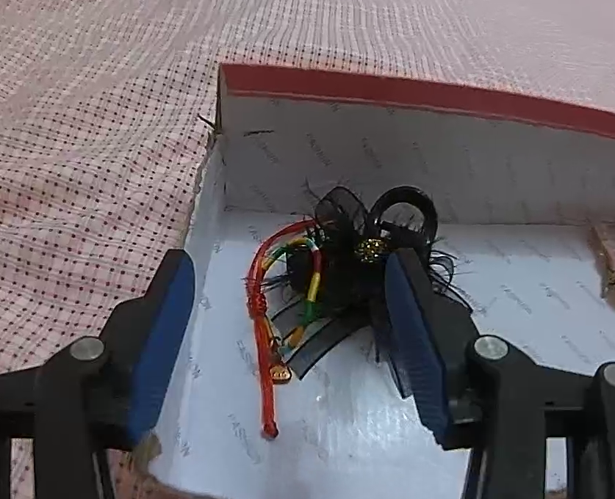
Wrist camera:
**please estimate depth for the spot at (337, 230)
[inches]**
That's 7.4in.

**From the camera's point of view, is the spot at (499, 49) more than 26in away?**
No

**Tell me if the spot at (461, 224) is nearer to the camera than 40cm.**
Yes

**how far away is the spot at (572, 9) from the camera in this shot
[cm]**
I'd say 52.8cm.

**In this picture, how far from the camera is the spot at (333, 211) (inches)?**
I'd say 7.6in.

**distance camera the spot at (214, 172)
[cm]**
Its depth is about 20.3cm.

